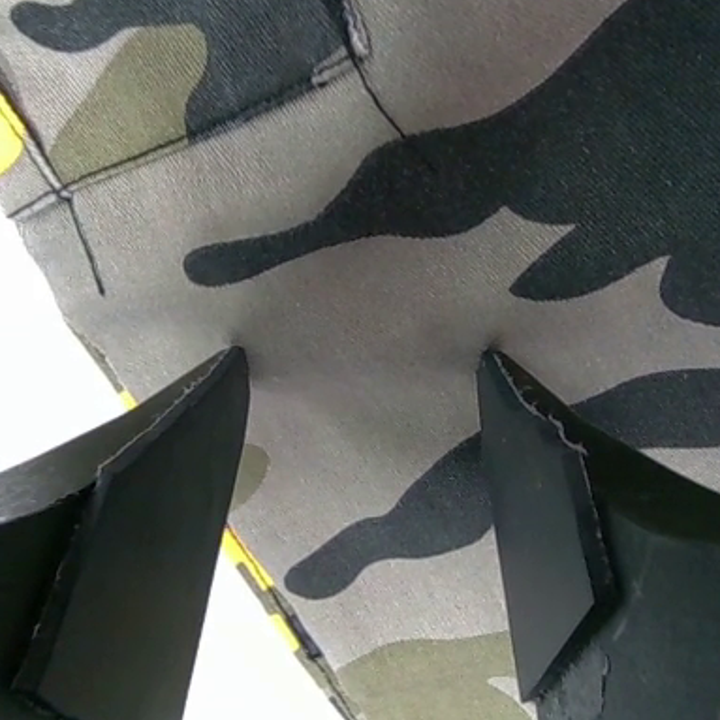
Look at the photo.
Left of the end effector or right of it, where's the flat cloth near [602, 126]?
A: left B: right
B
What depth does the camera see the flat cloth near [602, 126] at?
A: 2.8cm B: 1.4cm C: 5.6cm D: 11.4cm
D
